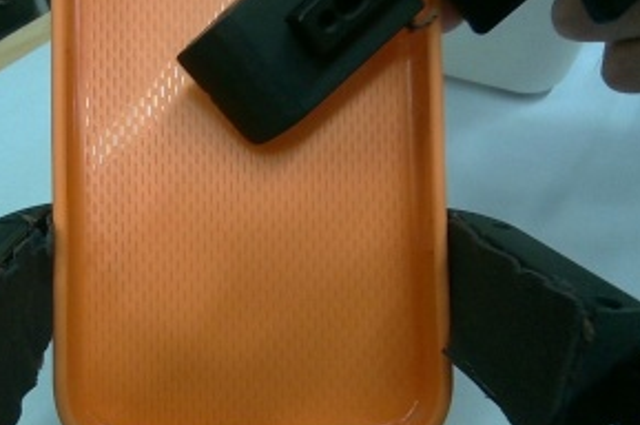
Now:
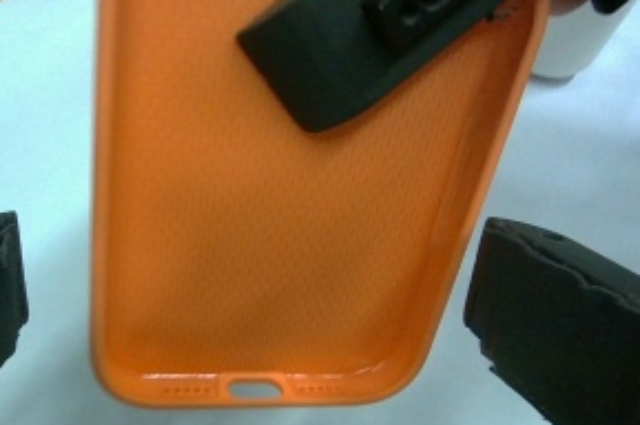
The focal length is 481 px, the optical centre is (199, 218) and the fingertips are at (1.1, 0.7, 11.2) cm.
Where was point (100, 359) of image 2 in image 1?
[70, 418]
